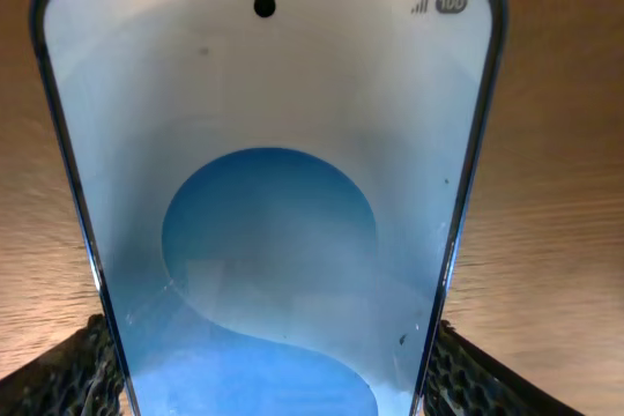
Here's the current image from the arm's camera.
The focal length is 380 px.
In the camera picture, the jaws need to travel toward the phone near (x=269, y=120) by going up.
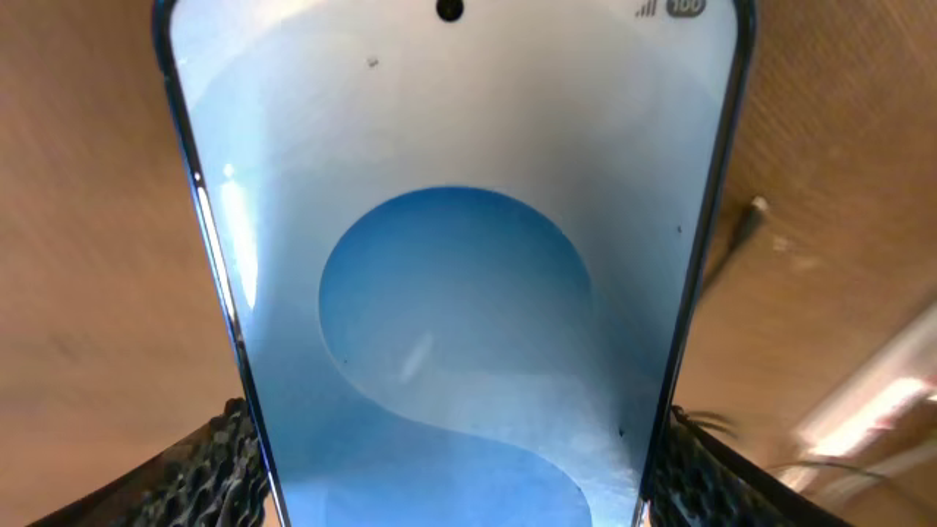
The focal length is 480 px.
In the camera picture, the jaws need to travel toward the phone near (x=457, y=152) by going up.
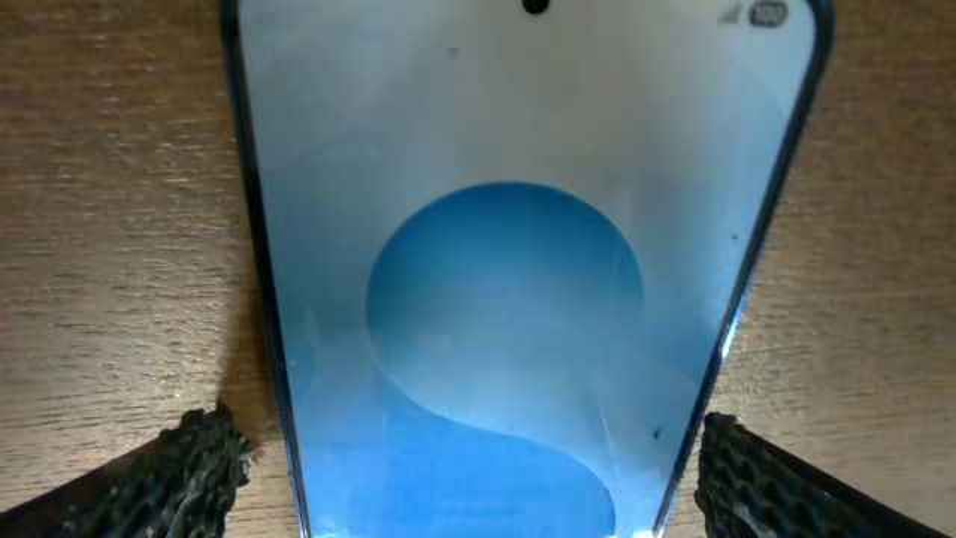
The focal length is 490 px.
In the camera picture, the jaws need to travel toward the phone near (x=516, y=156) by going up.
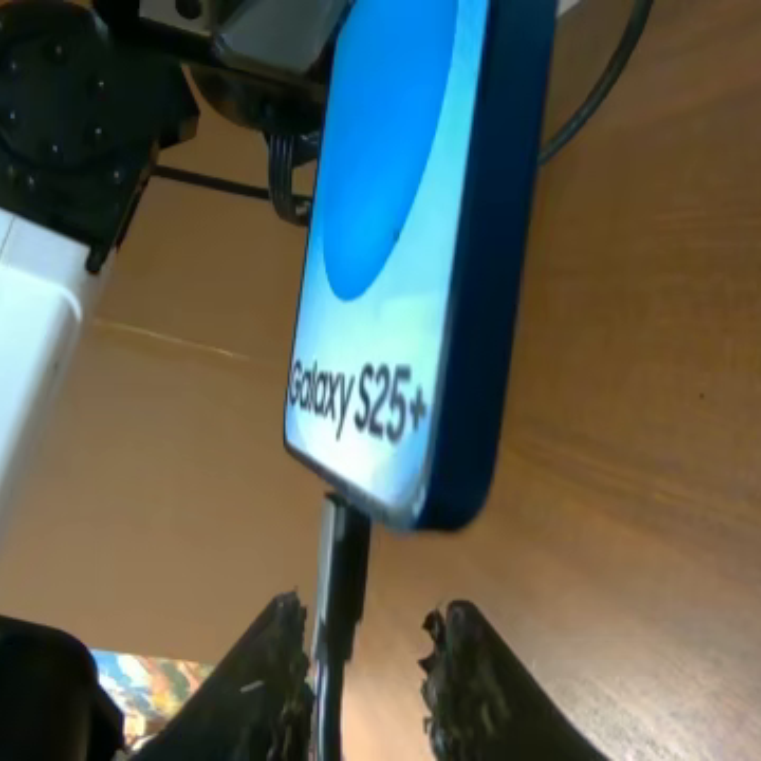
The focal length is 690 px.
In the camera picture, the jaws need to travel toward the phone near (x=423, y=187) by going up.
